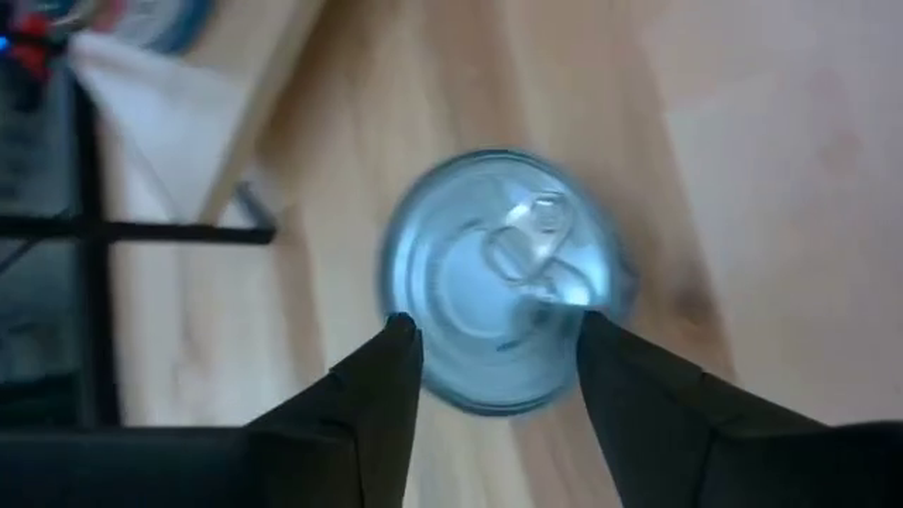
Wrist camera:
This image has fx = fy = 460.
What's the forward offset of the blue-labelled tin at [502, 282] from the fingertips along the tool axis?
About 1.9 cm.
